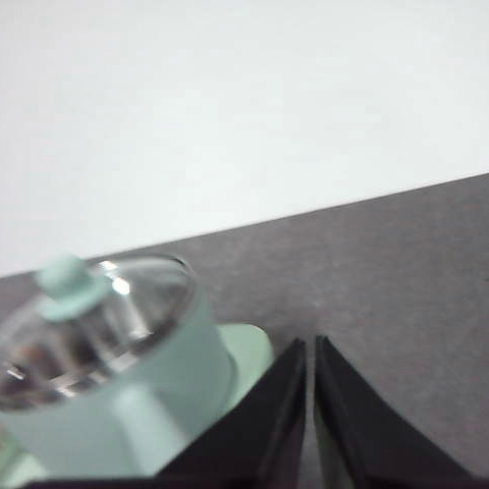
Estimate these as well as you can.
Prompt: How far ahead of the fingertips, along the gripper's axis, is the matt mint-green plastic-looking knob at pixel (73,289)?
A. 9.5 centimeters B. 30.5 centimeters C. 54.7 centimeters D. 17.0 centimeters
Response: D. 17.0 centimeters

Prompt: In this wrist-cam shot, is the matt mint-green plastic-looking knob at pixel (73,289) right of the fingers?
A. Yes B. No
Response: B. No

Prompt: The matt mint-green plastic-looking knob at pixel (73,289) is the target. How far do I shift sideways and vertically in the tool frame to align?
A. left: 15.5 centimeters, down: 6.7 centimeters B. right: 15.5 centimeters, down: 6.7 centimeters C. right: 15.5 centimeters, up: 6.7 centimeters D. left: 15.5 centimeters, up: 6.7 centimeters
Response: A. left: 15.5 centimeters, down: 6.7 centimeters

